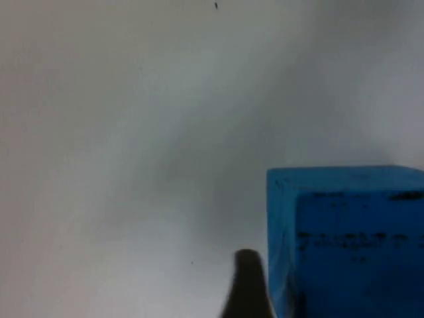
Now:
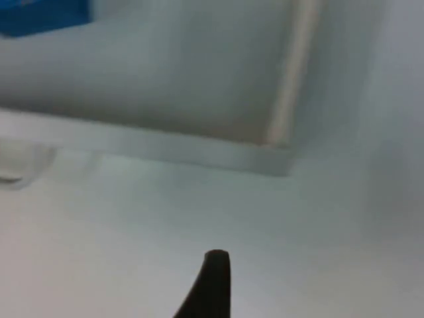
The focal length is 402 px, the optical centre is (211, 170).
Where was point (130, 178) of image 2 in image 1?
out of view
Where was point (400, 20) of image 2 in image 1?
out of view
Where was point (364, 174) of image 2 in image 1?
out of view
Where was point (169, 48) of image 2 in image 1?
out of view
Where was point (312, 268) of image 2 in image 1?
out of view
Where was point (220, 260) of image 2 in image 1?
on the gripper
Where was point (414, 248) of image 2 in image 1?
out of view
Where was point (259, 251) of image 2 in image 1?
out of view
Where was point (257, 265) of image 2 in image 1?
out of view
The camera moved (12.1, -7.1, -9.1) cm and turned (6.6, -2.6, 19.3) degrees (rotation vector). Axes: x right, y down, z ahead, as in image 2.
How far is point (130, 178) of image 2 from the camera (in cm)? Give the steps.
In image 1: out of view, so can't triangulate
Depth ~ 24.2 cm
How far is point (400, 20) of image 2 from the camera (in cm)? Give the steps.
In image 1: out of view, so can't triangulate
Depth ~ 23.9 cm
